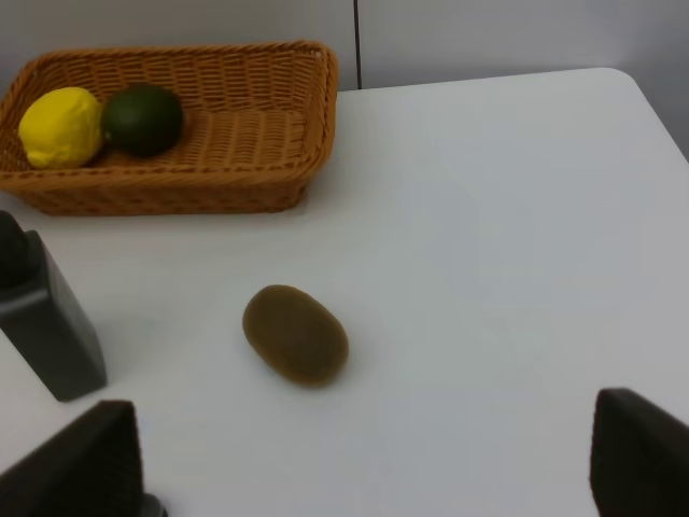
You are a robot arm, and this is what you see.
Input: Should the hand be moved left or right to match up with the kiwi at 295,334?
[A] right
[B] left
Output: [B]
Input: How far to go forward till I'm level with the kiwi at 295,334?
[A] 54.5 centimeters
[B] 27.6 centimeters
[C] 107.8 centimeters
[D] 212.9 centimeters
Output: [B]
